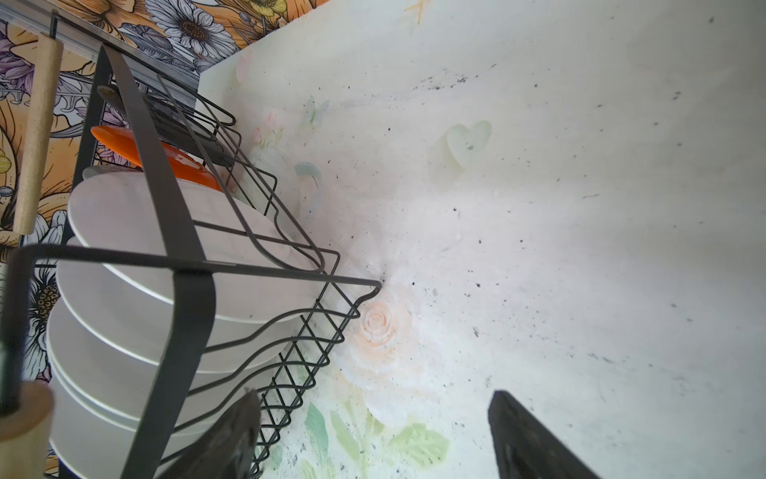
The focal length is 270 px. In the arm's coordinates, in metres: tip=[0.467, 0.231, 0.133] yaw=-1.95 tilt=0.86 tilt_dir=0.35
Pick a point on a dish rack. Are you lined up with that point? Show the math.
Dish rack: pixel (304, 356)
Spot straight below the gripper: (475, 350)
Error right in the picture ≈ -0.181 m
Error up in the picture ≈ -0.026 m
Picture right, in the arm's axes = (cos(yaw), sin(yaw)) = (cos(-1.95), sin(-1.95)) = (-0.370, -0.929)
Picture up, in the arm's axes = (-sin(yaw), cos(yaw)) = (0.929, -0.370)
Move = error right · picture right + error up · picture up = -0.181 · (-0.370, -0.929) + (-0.026) · (0.929, -0.370) = (0.043, 0.178) m
New position = tip + move = (0.467, 0.231) + (0.043, 0.178) = (0.510, 0.409) m
Distance to move = √(0.043² + 0.178²) = 0.183 m
Lined up (within 0.02 m)? 0.183 ≥ 0.02, so no
